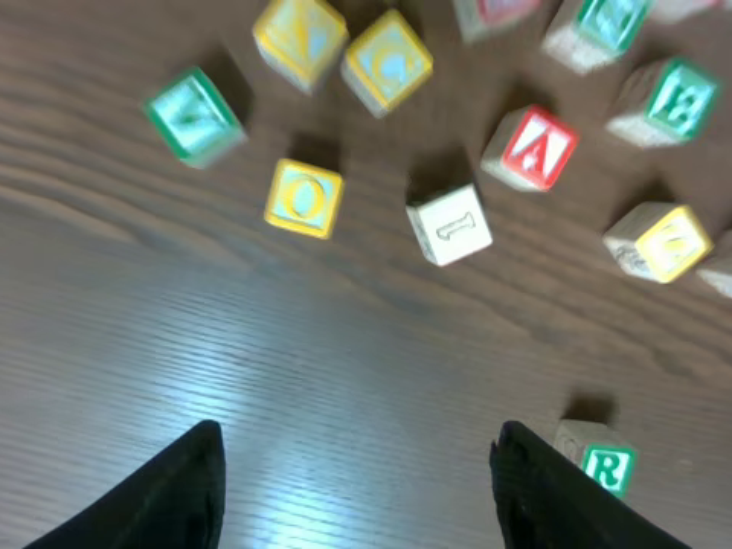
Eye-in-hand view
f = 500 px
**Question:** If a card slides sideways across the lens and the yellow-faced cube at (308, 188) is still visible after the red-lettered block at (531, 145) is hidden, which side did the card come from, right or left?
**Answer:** right

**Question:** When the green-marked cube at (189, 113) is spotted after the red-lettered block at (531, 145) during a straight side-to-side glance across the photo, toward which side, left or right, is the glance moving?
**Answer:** left

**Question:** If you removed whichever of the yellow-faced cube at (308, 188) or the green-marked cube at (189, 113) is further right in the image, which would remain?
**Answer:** the green-marked cube

